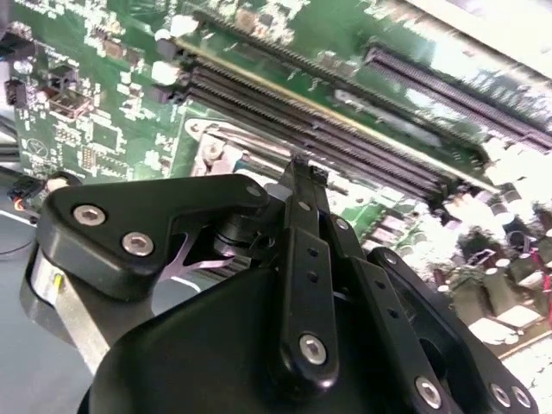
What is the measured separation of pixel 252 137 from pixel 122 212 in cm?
10.1

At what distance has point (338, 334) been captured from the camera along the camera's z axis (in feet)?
0.260

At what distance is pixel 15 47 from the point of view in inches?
6.02

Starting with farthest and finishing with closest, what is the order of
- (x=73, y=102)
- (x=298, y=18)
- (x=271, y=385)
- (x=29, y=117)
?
1. (x=29, y=117)
2. (x=73, y=102)
3. (x=298, y=18)
4. (x=271, y=385)

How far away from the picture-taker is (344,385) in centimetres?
6.7

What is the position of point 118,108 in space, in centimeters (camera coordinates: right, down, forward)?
(-7.9, -4.9, 17.3)

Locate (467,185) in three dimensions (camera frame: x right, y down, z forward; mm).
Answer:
(87, -9, 153)

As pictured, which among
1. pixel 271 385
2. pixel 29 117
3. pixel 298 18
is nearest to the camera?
pixel 271 385

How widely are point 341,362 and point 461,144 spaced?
121mm

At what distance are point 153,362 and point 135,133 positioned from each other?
0.497 ft

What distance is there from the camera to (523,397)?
8.0 cm

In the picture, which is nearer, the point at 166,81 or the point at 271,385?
the point at 271,385

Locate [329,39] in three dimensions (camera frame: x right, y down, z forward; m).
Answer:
(0.022, -0.067, 0.138)

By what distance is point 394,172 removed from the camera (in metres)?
0.171

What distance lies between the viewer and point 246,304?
0.075 meters

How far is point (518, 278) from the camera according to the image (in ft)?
0.614

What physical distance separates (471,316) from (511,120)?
4.61 inches

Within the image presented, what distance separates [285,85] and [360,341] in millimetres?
87

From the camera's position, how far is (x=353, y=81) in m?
0.147

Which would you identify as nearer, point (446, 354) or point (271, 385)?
point (271, 385)

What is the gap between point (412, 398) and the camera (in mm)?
61

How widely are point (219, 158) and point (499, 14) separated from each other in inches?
5.11

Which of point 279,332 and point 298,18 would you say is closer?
point 279,332
